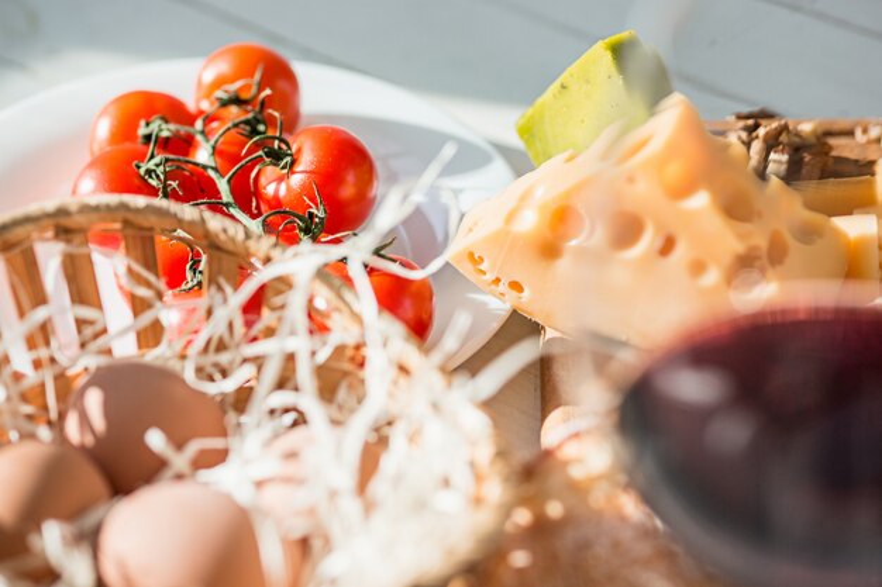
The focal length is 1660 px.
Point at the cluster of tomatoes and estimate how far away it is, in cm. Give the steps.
Pixel: (245, 168)
Opposite edges: (104, 106), (431, 289)
Span in pixels = √((431 − 104)² + (289 − 106)²) = 375 px
Actual span ≈ 15.8 cm
Distance from the camera = focal length × actual span ÷ span in pixels = 1660 × 15.8 ÷ 375 = 69.9 cm
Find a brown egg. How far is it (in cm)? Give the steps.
Pixel: (134, 414)
Opposite edges: (65, 418), (223, 423)
Span in pixels = √((223 − 65)² + (423 − 418)²) = 158 px
Actual span ≈ 5.0 cm
Distance from the camera = focal length × actual span ÷ span in pixels = 1660 × 5.0 ÷ 158 = 52.5 cm
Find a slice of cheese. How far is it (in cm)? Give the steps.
Pixel: (644, 235)
Opposite edges: (452, 247), (830, 221)
Span in pixels = √((830 − 452)² + (247 − 221)²) = 379 px
Actual span ≈ 13.5 cm
Distance from the camera = focal length × actual span ÷ span in pixels = 1660 × 13.5 ÷ 379 = 59.1 cm
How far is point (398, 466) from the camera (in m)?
0.489
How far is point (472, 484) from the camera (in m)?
0.473
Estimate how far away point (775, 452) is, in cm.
43.2
